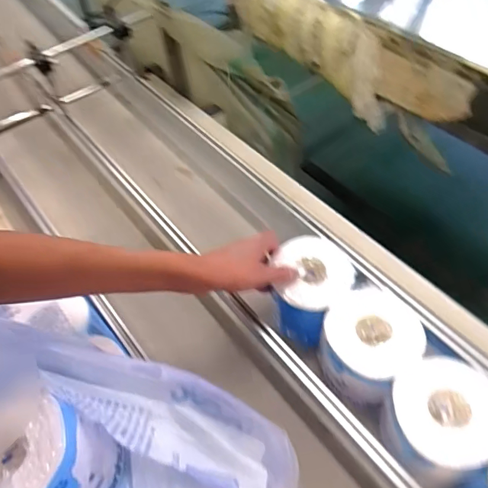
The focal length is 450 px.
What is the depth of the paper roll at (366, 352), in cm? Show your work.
Opposite edges: (404, 304), (330, 384)
Physical size: about 14.0 cm
Apparent size = sqrt((404 - 330)^2 + (384 - 304)^2) = 109 px
Distance from the camera = focal length * physical size / apparent size = 450 * 14.0 / 109 = 57.8 cm
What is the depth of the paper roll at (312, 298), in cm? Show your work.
Opposite edges: (312, 235), (312, 347)
Physical size: about 16.1 cm
Apparent size = 347 - 235 = 112 px
Distance from the camera = focal length * physical size / apparent size = 450 * 16.1 / 112 = 64.7 cm
